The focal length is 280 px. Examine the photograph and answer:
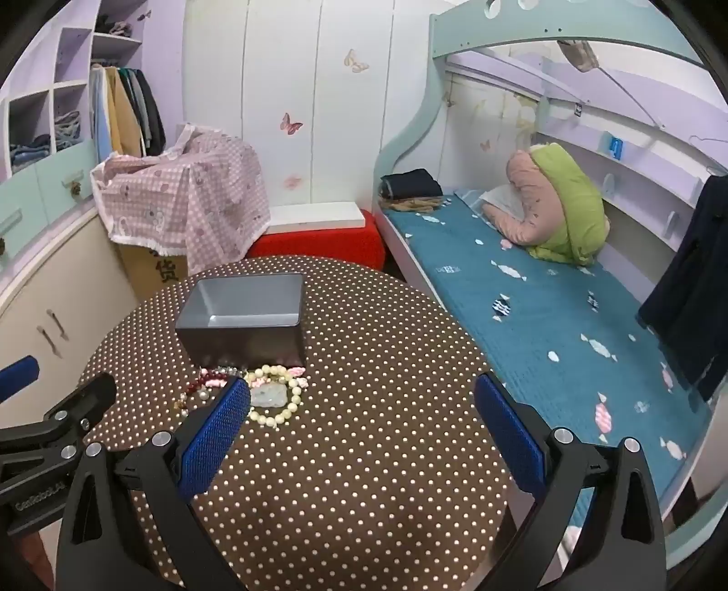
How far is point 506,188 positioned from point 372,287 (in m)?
1.35

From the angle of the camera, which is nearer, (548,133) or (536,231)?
(536,231)

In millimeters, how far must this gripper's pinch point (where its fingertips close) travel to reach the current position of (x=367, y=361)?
197

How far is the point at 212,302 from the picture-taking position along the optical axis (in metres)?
0.35

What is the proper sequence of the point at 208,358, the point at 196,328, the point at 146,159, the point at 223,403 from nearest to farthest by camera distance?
the point at 223,403
the point at 196,328
the point at 208,358
the point at 146,159

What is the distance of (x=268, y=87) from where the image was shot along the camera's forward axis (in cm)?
114.3

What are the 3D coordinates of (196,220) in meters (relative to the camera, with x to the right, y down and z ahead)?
(-0.542, -0.273, 0.799)

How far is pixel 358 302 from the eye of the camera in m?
0.41

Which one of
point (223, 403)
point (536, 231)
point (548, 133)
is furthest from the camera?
point (548, 133)

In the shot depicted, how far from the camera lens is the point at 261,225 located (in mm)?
1341

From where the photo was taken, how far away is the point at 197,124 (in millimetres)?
1153

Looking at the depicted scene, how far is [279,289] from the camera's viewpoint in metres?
0.35

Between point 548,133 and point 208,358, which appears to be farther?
point 548,133

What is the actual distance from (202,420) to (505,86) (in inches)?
82.40

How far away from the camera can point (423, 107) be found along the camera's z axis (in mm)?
1335

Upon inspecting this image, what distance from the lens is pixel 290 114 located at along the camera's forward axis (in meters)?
1.28

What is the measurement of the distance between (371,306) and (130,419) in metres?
0.36

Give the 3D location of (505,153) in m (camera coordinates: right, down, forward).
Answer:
(1.024, -1.041, 1.571)

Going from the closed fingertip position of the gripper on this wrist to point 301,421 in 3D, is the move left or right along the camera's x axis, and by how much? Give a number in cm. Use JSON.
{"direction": "left", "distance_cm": 5.8}

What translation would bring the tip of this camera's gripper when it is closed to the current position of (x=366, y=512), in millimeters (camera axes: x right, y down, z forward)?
(5, 141, 60)

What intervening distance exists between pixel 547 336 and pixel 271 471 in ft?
2.88

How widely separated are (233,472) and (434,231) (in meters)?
1.29

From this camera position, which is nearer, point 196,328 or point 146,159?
point 196,328

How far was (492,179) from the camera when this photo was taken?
168.7 centimetres

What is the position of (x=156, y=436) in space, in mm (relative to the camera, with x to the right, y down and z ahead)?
(-61, 40, 61)

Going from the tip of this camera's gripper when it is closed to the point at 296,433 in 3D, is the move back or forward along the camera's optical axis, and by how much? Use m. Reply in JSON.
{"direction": "forward", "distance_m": 0.119}

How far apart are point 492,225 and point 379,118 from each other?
0.89 metres
